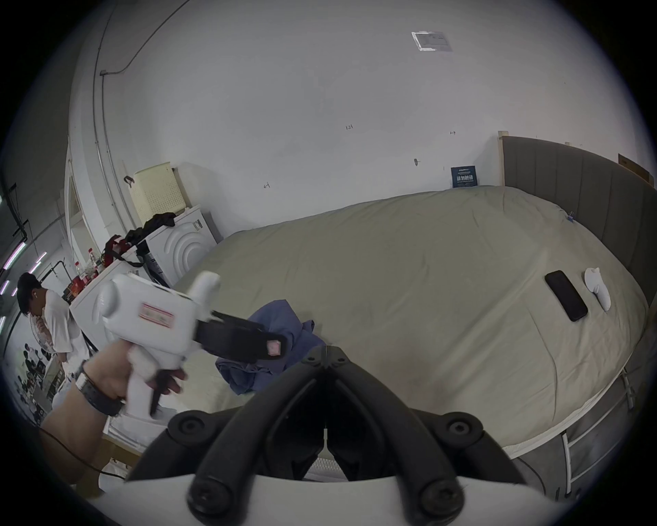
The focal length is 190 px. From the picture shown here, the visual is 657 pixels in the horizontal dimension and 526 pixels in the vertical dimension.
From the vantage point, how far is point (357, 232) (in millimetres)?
767

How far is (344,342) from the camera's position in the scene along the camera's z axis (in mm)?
359

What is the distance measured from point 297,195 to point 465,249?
42.05 inches

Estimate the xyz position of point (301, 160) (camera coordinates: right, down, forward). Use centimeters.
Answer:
(-16.8, -65.0, 110.9)

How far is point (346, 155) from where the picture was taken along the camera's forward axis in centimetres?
104.8

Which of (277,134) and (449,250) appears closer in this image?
(449,250)

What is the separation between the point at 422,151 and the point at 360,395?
1.25 m

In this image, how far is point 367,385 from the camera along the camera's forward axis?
6.7 cm

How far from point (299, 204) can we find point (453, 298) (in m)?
1.13

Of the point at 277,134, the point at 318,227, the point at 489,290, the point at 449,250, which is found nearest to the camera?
the point at 489,290

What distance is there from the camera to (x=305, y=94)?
86.4 cm

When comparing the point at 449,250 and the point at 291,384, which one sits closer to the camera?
the point at 291,384

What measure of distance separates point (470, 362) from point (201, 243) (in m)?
1.64

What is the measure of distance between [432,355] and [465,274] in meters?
0.23

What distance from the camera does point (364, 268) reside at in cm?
54.3

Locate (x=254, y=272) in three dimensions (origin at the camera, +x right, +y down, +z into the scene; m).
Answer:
(-0.294, 0.034, 0.731)

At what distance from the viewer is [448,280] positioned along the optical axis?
0.40 m

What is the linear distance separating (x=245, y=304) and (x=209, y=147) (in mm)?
1326

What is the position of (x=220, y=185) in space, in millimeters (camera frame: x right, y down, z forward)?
(-849, -610, 1295)

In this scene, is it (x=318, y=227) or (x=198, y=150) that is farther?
(x=198, y=150)

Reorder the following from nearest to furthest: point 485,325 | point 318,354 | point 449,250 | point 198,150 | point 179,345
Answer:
point 318,354 → point 179,345 → point 485,325 → point 449,250 → point 198,150

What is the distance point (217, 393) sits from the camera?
0.31m

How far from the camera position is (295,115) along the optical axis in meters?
0.95
